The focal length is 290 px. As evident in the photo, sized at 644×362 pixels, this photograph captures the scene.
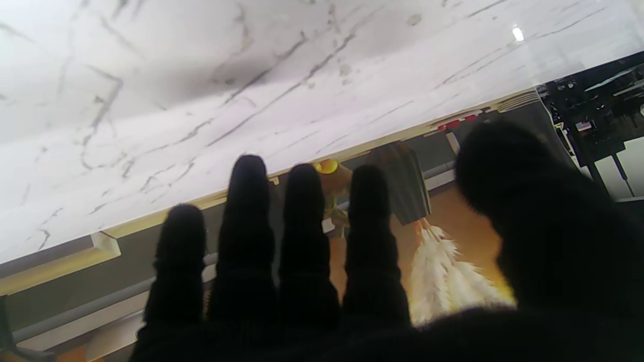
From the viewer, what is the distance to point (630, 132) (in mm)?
2348

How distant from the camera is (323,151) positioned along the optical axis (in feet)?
1.12

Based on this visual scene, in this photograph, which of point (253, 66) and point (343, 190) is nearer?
point (253, 66)

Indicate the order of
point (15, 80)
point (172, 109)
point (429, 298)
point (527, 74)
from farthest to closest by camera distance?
1. point (429, 298)
2. point (527, 74)
3. point (172, 109)
4. point (15, 80)

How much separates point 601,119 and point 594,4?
3040 mm

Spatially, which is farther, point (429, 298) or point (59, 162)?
point (429, 298)

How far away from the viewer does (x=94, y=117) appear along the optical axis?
0.12 m

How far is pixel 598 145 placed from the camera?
2441mm

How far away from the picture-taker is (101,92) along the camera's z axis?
109mm

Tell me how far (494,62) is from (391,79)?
108 millimetres

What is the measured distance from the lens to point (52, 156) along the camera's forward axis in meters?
0.14

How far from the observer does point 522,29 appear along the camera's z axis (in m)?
0.20

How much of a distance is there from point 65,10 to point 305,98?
121 millimetres

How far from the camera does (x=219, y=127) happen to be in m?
0.18

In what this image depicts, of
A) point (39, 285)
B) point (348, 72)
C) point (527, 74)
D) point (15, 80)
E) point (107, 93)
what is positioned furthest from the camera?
point (39, 285)

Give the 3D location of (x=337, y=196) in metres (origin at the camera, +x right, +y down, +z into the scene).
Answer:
(0.032, 0.035, 0.653)

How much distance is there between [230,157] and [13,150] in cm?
13.3

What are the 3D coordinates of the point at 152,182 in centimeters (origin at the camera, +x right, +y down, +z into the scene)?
(-13.5, 0.1, 22.9)

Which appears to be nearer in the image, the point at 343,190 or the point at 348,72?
the point at 348,72

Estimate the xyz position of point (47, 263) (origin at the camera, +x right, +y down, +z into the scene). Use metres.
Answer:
(-0.441, 0.134, 0.450)

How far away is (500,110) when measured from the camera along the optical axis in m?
0.80

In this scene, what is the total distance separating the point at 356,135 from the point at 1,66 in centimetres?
28.0

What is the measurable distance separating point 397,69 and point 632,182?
12.145 ft
